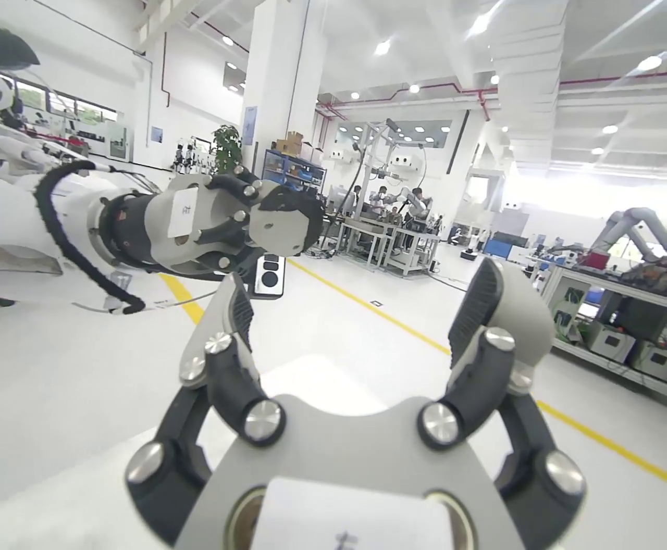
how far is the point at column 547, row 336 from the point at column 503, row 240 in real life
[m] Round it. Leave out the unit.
7.4

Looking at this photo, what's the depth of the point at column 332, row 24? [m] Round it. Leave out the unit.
4.9

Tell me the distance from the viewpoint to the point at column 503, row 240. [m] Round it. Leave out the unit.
6.2

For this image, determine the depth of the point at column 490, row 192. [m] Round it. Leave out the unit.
6.4

